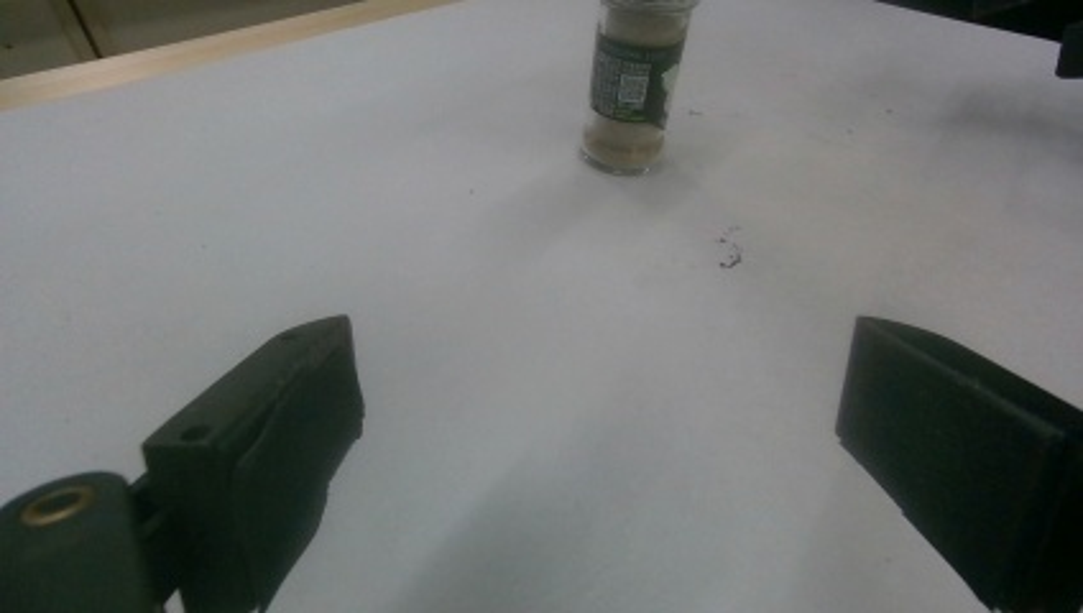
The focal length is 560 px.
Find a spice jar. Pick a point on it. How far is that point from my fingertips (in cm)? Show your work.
Where the fingertips would meet: at (589, 343), depth ≈ 11.4 cm
Spice jar: at (627, 90), depth ≈ 23.3 cm
Ahead = object depth - fingertip depth = 23.3 - 11.4 = 11.9 cm
Right of the fingertips ≈ 2.6 cm
Down from the fingertips ≈ -9.9 cm
Straight-line distance = √(ahead² + right² + down²) = √(11.9² + 2.6² + (-9.9)²) = 15.7 cm
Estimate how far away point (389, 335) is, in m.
0.184
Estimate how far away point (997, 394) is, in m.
0.068
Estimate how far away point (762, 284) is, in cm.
21.4
